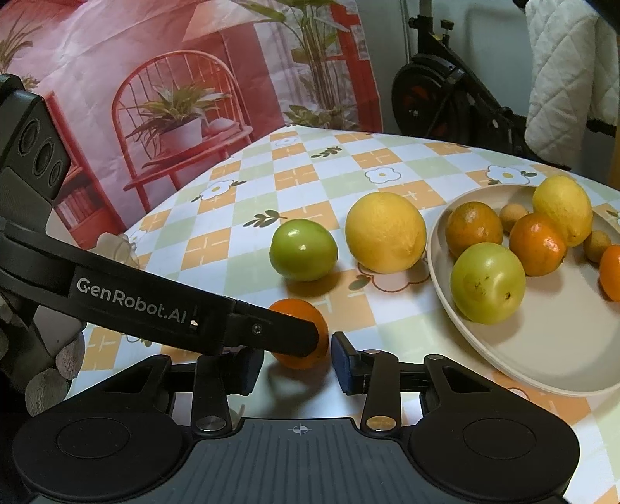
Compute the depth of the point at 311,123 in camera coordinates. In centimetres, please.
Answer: Looks like 91.5 cm.
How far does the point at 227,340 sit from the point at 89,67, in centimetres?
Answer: They're about 95.6 cm apart.
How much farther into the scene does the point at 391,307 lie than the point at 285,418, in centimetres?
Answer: Approximately 3.6 cm.
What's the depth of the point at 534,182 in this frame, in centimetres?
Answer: The depth is 23.7 cm.
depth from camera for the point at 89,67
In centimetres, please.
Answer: Depth: 51.7 cm.
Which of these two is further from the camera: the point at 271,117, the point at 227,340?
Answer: Probably the point at 271,117.
